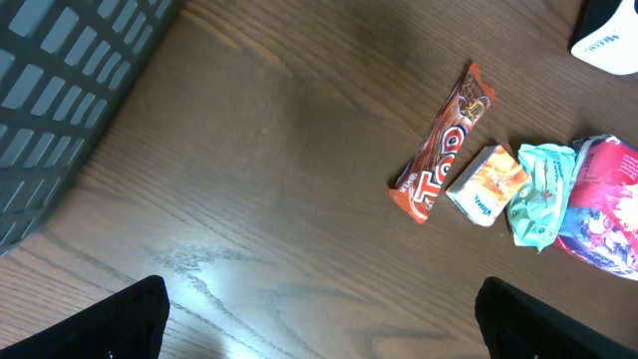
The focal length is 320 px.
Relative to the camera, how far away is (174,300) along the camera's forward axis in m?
0.314

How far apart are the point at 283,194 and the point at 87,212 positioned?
185 mm

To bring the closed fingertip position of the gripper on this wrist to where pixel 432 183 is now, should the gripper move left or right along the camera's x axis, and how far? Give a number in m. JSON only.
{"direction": "right", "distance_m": 0.111}

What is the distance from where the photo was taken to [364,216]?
34.4cm

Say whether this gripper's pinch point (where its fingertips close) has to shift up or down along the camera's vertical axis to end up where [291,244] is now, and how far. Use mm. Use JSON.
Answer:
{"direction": "down", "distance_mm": 33}

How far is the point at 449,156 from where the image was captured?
326 mm

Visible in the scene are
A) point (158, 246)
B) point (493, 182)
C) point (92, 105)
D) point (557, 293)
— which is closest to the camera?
point (92, 105)

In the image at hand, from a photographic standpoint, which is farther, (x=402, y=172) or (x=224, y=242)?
(x=402, y=172)

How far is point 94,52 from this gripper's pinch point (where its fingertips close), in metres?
0.222

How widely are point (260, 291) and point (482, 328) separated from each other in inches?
10.50

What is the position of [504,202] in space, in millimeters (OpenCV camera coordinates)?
(192, 24, 338)

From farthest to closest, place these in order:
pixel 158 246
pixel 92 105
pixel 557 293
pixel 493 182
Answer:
pixel 557 293
pixel 493 182
pixel 158 246
pixel 92 105

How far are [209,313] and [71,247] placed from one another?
143 millimetres

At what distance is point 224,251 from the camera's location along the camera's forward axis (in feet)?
1.055

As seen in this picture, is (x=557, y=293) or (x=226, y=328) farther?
(x=557, y=293)

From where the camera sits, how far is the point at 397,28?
1.156 ft

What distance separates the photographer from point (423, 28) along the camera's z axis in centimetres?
35.7

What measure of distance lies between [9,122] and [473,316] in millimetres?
430

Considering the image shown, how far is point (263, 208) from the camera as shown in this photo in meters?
0.328

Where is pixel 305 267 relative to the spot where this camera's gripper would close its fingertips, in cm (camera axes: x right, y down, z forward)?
(-1.6, 5.7, 23.9)

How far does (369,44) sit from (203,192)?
0.232 m

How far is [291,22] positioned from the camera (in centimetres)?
33.5

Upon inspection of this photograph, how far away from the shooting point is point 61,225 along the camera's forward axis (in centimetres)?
29.9

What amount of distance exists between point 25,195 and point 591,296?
0.574 meters

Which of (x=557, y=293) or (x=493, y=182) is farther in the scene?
(x=557, y=293)

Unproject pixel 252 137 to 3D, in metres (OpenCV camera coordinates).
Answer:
(-0.070, -0.043, 0.327)

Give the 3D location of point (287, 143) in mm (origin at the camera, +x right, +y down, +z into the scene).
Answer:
(-35, -38, 333)
